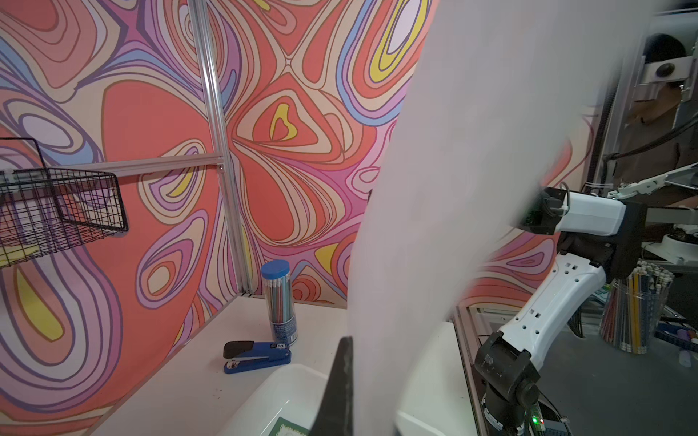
the blue stapler at pixel x=248, y=355 major axis length = 0.15 metres
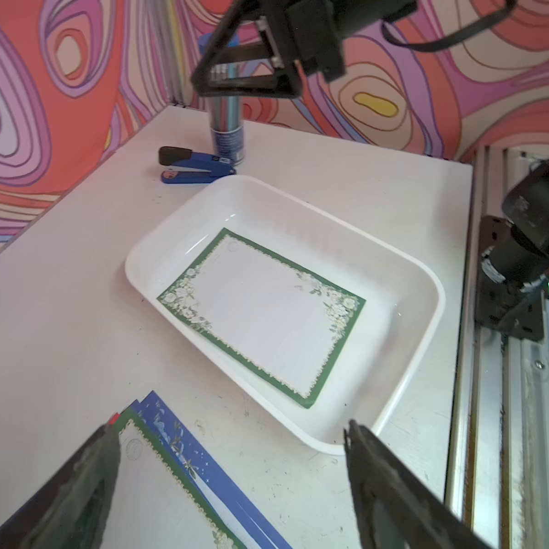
the green-bordered stationery paper sheet at pixel x=275, y=315 major axis length = 0.24 metres
